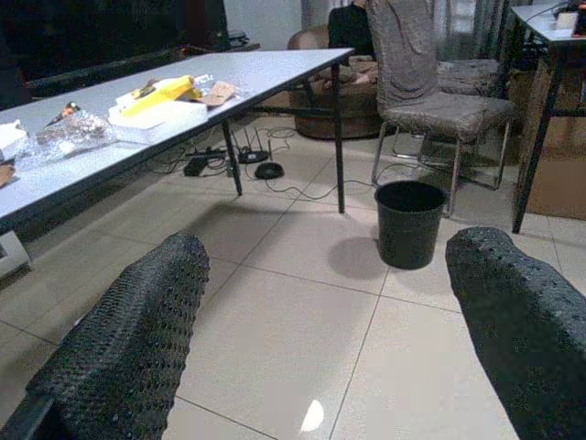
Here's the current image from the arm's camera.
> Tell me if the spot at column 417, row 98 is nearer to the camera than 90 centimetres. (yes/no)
No
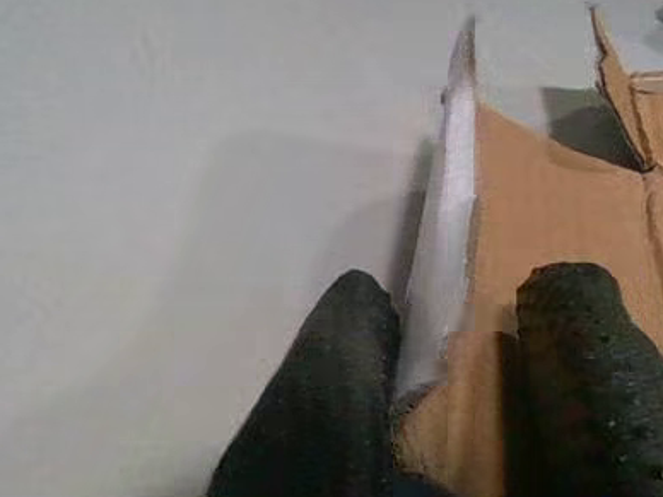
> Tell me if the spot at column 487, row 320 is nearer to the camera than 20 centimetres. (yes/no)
Yes
